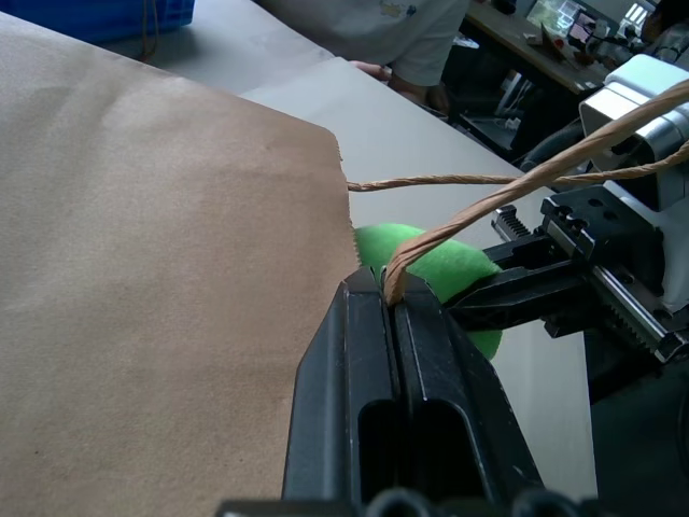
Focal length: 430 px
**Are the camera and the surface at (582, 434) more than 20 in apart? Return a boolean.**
False

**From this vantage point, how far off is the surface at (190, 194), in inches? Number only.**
5.3

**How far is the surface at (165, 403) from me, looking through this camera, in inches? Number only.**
3.6

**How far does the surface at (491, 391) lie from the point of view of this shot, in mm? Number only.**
63

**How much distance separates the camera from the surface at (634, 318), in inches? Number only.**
5.7

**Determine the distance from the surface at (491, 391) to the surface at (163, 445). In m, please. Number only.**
0.068

